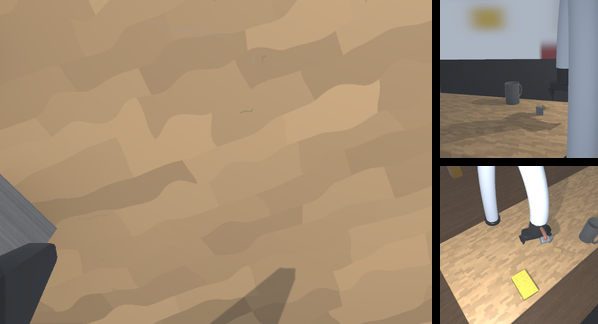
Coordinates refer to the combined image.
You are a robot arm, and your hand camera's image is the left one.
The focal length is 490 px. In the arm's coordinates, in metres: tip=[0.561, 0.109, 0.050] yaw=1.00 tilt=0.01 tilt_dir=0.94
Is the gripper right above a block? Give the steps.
Block: at (6, 220)
Going straight down, the gripper lands at: (255, 145)
Offset right in the picture ≈ -0.091 m
Offset up in the picture ≈ -0.023 m
Picture right, in the arm's axes = (cos(yaw), sin(yaw)) = (cos(1.00), sin(1.00)) = (0.540, 0.841)
Picture up, in the arm's axes = (-sin(yaw), cos(yaw)) = (-0.841, 0.540)
Move = offset right × picture right + offset up × picture up = -0.091 × (0.540, 0.841) + (-0.023) × (-0.841, 0.540) = (-0.030, -0.089) m
Goal = tip + move = (0.561, 0.109) + (-0.030, -0.089) = (0.531, 0.020) m
Distance to move = √((-0.030)² + (-0.089)²) = 0.094 m
Lined up (within 0.02 m)? 0.094 ≥ 0.02, so no
